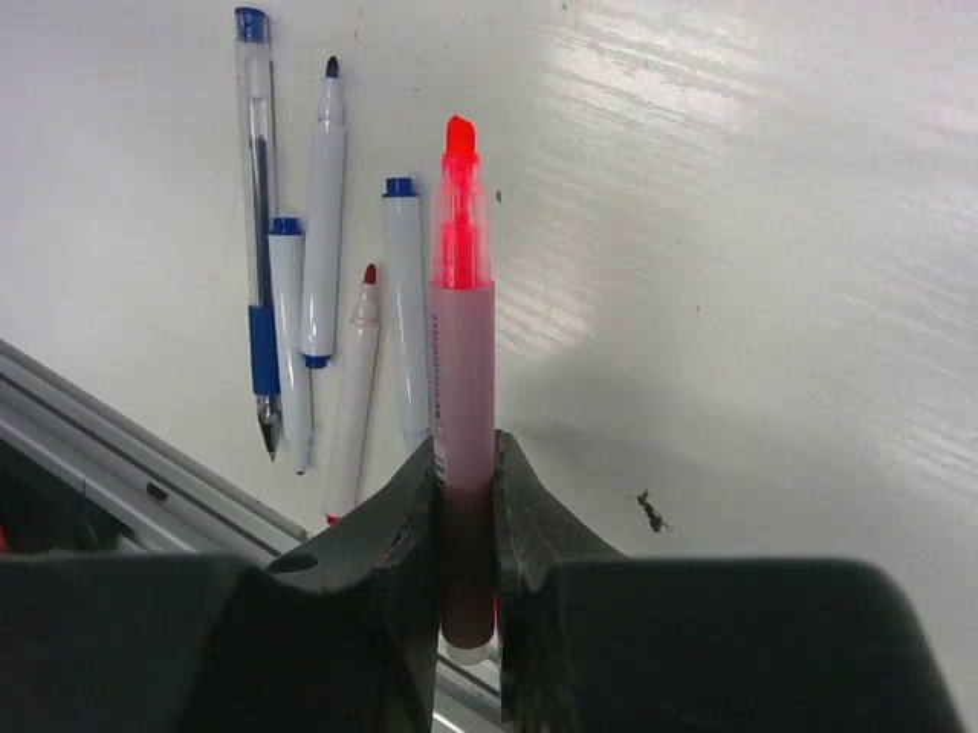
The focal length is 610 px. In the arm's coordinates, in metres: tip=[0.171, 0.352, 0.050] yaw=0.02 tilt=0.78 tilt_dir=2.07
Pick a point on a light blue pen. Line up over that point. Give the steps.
Light blue pen: pixel (252, 49)
Spot straight below the gripper: (508, 423)
Error right in the image ≈ -0.071 m
Error up in the image ≈ 0.104 m
Image right, in the arm's axes = (cos(yaw), sin(yaw)) = (cos(0.02), sin(0.02)) = (1.000, 0.020)
Image up, in the arm's axes = (-sin(yaw), cos(yaw)) = (-0.020, 1.000)
Move = error right · image right + error up · image up = -0.071 · (1.000, 0.020) + 0.104 · (-0.020, 1.000) = (-0.073, 0.103) m
New position = tip + move = (0.171, 0.352) + (-0.073, 0.103) = (0.098, 0.455) m
Length of the move = √((-0.073)² + 0.103²) = 0.126 m
Lined up to begin with (within 0.02 m)? 0.126 ≥ 0.02, so no
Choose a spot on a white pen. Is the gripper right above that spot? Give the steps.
White pen: pixel (321, 278)
Spot straight below the gripper: (508, 423)
Error right in the image ≈ -0.055 m
Error up in the image ≈ 0.040 m
Image right, in the arm's axes = (cos(yaw), sin(yaw)) = (cos(0.02), sin(0.02)) = (1.000, 0.020)
Image up, in the arm's axes = (-sin(yaw), cos(yaw)) = (-0.020, 1.000)
Move = error right · image right + error up · image up = -0.055 · (1.000, 0.020) + 0.040 · (-0.020, 1.000) = (-0.056, 0.039) m
New position = tip + move = (0.171, 0.352) + (-0.056, 0.039) = (0.115, 0.391) m
Length of the move = √((-0.056)² + 0.039²) = 0.068 m
Lined up (within 0.02 m)? 0.068 ≥ 0.02, so no
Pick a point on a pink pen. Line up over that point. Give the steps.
Pink pen: pixel (463, 289)
Spot straight below the gripper: (508, 423)
Error right in the image ≈ 0.019 m (measured parallel to the ground, though from here the point appears left of the landing spot)
Error up in the image ≈ 0.042 m
Image right, in the arm's axes = (cos(yaw), sin(yaw)) = (cos(0.02), sin(0.02)) = (1.000, 0.020)
Image up, in the arm's axes = (-sin(yaw), cos(yaw)) = (-0.020, 1.000)
Move = error right · image right + error up · image up = 0.019 · (1.000, 0.020) + 0.042 · (-0.020, 1.000) = (0.018, 0.042) m
New position = tip + move = (0.171, 0.352) + (0.018, 0.042) = (0.189, 0.394) m
Length of the move = √(0.018² + 0.042²) = 0.046 m
Lined up to begin with (within 0.02 m)? 0.046 ≥ 0.02, so no
